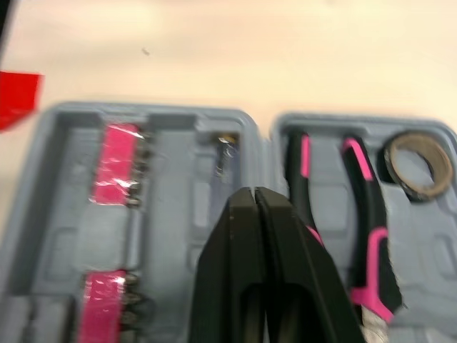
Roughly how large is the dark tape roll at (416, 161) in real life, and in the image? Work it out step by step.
True size ≈ 4.1 cm
Endpoints: (399, 134), (437, 195)
Size in the image = sqrt((437 - 399)^2 + (195 - 134)^2) = 72 px
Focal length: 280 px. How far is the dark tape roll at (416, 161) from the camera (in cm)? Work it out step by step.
Distance from the camera = focal length * true size / size in the image = 280 * 4.1 / 72 = 15.9 cm
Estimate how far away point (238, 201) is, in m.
0.082
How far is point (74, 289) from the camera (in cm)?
12.8
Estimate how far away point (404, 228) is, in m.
0.149
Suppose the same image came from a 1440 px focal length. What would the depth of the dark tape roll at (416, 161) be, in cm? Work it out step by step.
Distance from the camera = focal length * true size / size in the image = 1440 * 4.1 / 72 = 82.0 cm
